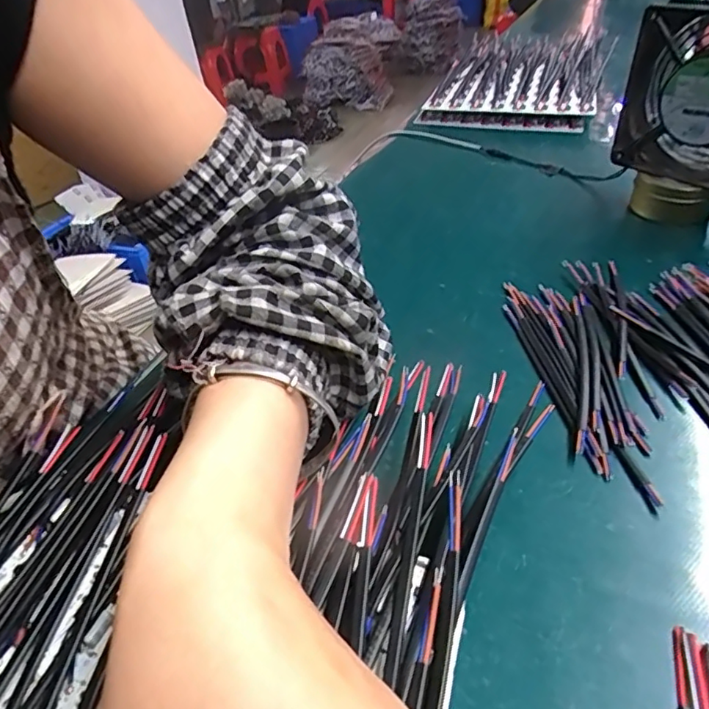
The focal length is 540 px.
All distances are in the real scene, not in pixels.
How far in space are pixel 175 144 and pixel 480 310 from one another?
0.230m

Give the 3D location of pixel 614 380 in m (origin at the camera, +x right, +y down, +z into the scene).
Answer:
(0.149, 0.015, 0.312)

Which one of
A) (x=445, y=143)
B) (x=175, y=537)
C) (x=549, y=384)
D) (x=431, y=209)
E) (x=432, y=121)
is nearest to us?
(x=175, y=537)

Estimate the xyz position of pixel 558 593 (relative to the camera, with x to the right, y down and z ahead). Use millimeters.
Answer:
(85, 99, 226)

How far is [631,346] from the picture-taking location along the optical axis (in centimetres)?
33.3

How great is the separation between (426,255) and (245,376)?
29.5 centimetres

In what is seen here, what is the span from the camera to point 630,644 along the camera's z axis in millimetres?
208

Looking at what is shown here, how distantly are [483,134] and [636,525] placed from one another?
536 millimetres

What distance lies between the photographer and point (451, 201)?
539mm

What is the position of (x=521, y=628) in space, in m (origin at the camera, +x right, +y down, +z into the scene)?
(0.067, 0.109, 0.217)

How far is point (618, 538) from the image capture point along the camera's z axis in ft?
0.790

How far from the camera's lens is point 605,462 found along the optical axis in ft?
0.888

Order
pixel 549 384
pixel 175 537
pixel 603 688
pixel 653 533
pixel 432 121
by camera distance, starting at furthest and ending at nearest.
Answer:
1. pixel 432 121
2. pixel 549 384
3. pixel 653 533
4. pixel 603 688
5. pixel 175 537

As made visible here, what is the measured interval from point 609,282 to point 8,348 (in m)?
0.364

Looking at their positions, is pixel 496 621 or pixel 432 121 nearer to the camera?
pixel 496 621

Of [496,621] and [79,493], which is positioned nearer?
[496,621]

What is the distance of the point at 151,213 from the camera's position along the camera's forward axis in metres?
0.253

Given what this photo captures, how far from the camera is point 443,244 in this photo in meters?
0.475

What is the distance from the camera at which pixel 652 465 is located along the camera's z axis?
270 millimetres

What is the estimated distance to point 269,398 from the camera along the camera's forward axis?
207mm

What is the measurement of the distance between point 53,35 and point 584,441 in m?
0.289

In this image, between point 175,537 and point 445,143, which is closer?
point 175,537

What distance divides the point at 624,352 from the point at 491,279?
117mm
